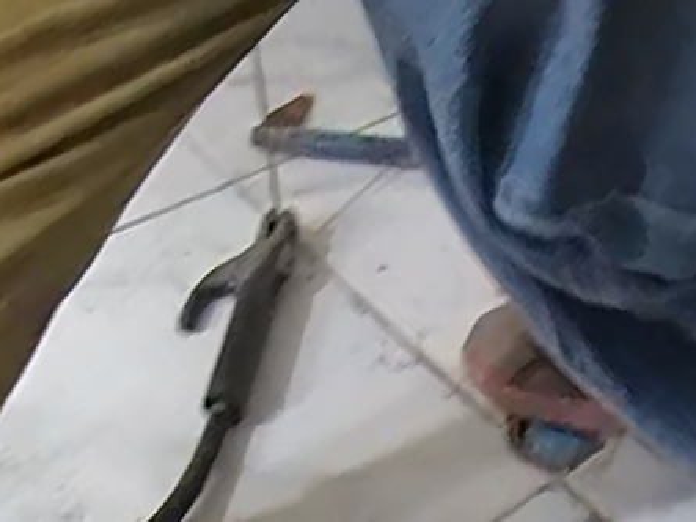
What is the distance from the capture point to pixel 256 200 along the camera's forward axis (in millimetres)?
838

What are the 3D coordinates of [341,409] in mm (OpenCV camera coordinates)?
(-4, 99, 623)

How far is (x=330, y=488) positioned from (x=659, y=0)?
382 millimetres

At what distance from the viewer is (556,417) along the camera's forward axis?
59.4cm

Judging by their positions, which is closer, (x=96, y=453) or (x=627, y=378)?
(x=627, y=378)

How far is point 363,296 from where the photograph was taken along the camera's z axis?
27.83 inches

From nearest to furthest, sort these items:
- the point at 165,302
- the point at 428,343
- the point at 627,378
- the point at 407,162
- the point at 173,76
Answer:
the point at 173,76 < the point at 627,378 < the point at 428,343 < the point at 165,302 < the point at 407,162

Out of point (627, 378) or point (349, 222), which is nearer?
point (627, 378)

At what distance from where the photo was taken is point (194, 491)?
0.553 m

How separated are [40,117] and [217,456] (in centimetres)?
31.0

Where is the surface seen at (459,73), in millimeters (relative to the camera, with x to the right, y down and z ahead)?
(33, -55, 274)

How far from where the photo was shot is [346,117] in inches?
36.66

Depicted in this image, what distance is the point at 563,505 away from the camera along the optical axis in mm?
552

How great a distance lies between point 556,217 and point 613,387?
16.8cm

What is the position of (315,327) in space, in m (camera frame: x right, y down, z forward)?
(-0.024, 0.049, 0.683)

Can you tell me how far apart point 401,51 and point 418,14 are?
0.023m

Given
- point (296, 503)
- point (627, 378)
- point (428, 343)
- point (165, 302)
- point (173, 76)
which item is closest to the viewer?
point (173, 76)

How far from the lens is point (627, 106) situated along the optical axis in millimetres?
285

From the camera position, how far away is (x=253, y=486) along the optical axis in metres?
0.570

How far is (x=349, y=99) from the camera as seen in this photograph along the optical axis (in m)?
0.922

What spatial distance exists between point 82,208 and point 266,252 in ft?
1.200

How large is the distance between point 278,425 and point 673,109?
15.13 inches

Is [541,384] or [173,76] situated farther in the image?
[541,384]
